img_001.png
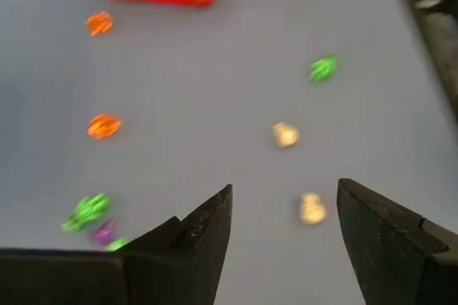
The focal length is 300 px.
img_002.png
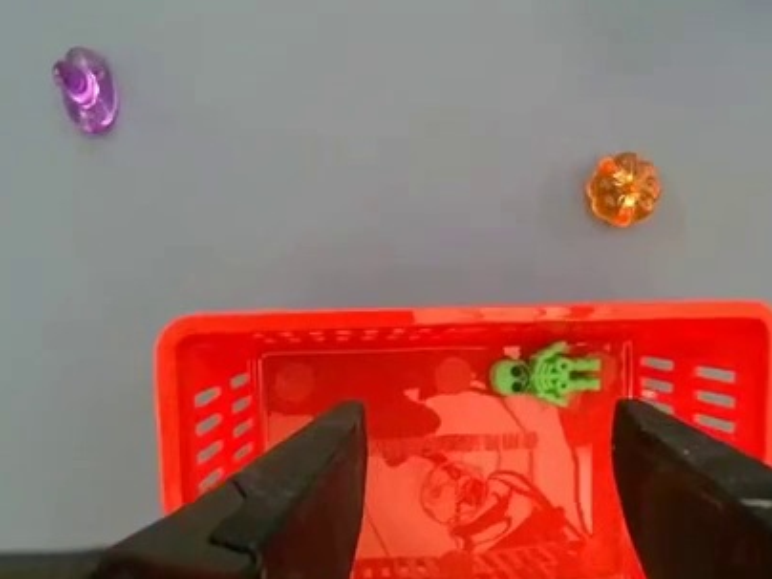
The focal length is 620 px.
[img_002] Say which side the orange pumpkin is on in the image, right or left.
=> right
